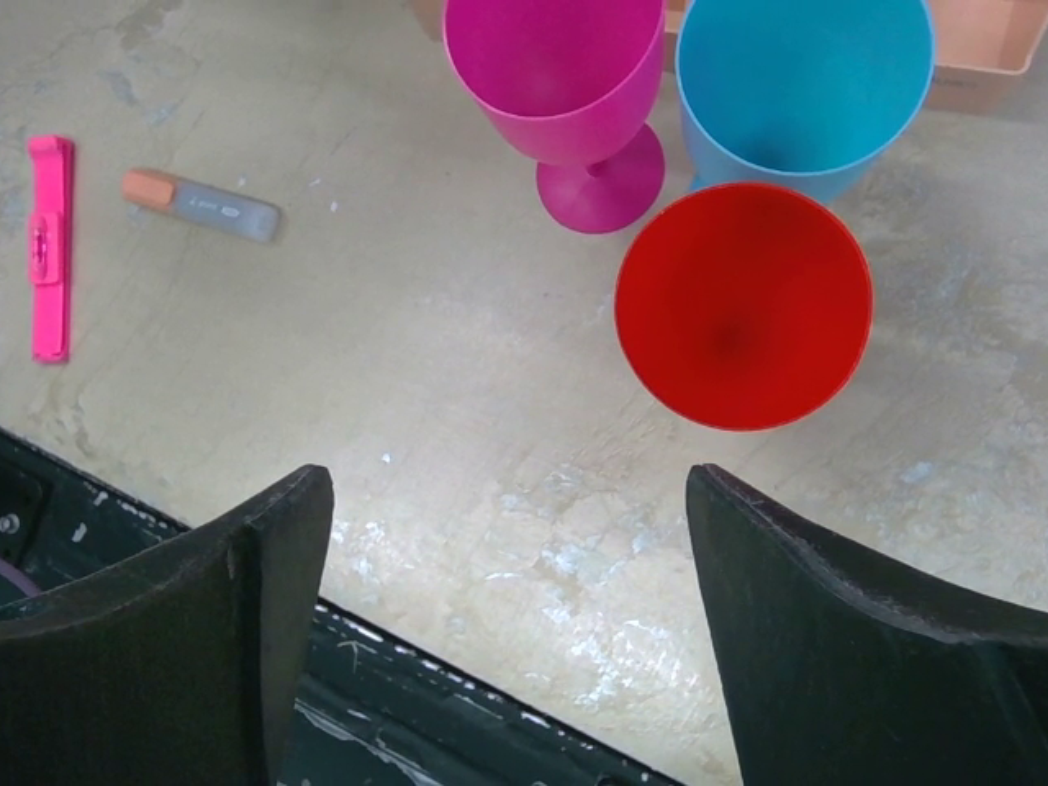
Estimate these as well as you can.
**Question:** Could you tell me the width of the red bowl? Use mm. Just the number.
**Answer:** 83

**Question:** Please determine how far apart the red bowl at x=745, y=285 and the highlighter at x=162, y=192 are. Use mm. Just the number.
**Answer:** 387

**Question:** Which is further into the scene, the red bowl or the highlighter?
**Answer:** highlighter

